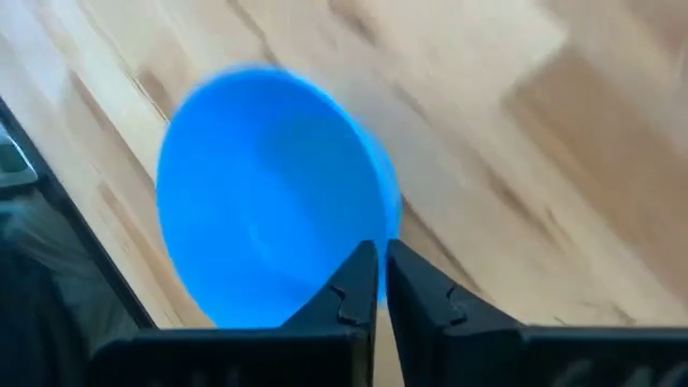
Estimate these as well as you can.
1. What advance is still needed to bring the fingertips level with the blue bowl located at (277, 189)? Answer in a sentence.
The approach depth from the fingertips to the blue bowl is about 0.066 m.
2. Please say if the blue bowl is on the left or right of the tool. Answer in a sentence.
To center on the blue bowl, the arm must translate left.
